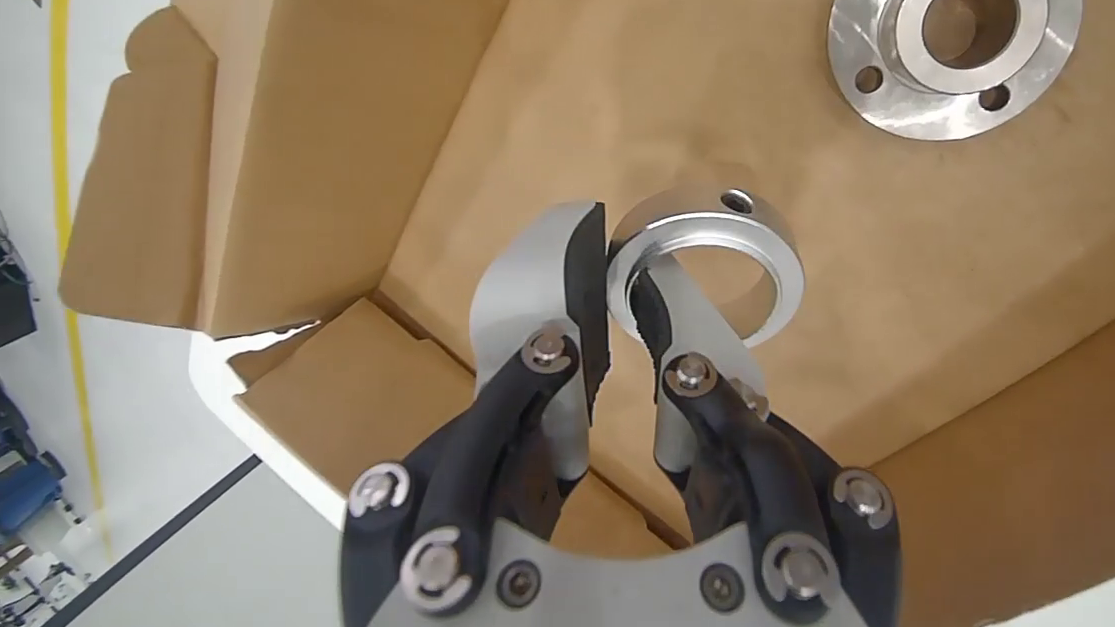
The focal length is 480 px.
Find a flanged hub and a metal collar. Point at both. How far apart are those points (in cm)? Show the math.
Flanged hub: at (867, 48), depth ≈ 11.9 cm
Metal collar: at (697, 214), depth ≈ 10.4 cm
Gap across the image ≈ 6.3 cm
Depth gap = 11.9 - 10.4 = 1.5 cm
Distance = sqrt(gap across the image^2 + depth gap^2) = sqrt(6.3^2 + 1.5^2) = 6.5 cm
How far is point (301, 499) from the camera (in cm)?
54.7
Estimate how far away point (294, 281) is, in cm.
18.4
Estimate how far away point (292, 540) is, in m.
0.515
